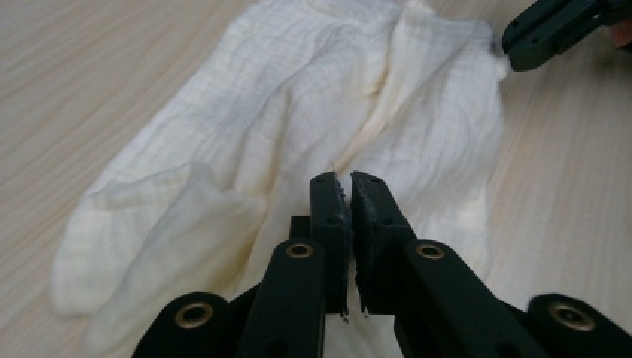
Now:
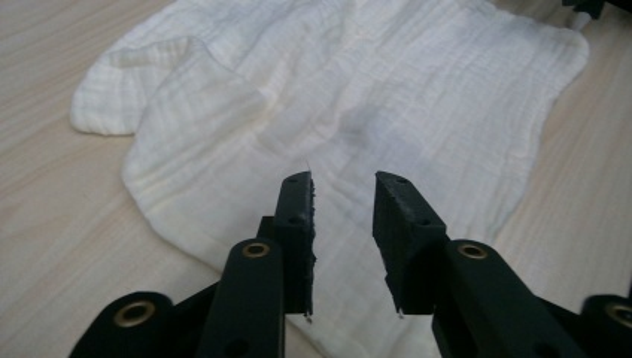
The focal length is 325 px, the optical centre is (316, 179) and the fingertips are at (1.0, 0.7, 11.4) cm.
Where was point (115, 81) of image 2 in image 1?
[103, 231]
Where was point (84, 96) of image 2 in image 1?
[65, 265]
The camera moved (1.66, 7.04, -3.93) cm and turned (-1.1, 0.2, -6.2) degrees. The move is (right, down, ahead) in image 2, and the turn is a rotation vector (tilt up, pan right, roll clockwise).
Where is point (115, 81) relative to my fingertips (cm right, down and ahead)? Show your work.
Match in image 1: (103, 231)
Lens distortion: small
Without the rotation = (103, 231) rotated by (1.1, -0.2, 6.2) degrees = (98, 201)
Shift in y = 201 - 81 = 120 px
Pixels from centre = 201 - 179 = 22 px
Depth = (focal length × move down - pixels from centre × move ahead) / shift = (325 × 7.04 - 22 × (-3.93)) / 120 = (2288 - (-86.46)) / 120 = 2374.46 / 120 = 19.8 cm
Right of the camera ≈ -12.4 cm
Down from the camera ≈ -6.0 cm
Offset = (right, down, depth) - fingertips = (-12.4, -6.0, 19.8) - (1.0, 0.7, 11.4) = (-13.4, -6.7, 8.4) cm
Between the fingers? no
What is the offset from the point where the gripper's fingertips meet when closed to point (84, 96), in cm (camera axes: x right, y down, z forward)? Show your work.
Match in image 1: (65, 265)
Lens distortion: small
Without the rotation = (65, 265) rotated by (1.1, -0.2, 6.2) degrees = (57, 231)
Shift in y = 231 - 96 = 135 px
Pixels from centre = 231 - 179 = 52 px
Depth = (focal length × move down - pixels from centre × move ahead) / shift = (325 × 7.04 - 52 × (-3.93)) / 135 = (2288 - (-204.36)) / 135 = 2492.36 / 135 = 18.5 cm
Right of the camera ≈ -13.4 cm
Down from the camera ≈ -4.8 cm
Offset = (right, down, depth) - fingertips = (-13.4, -4.8, 18.5) - (1.0, 0.7, 11.4) = (-14.4, -5.5, 7.1) cm
Between the fingers? no
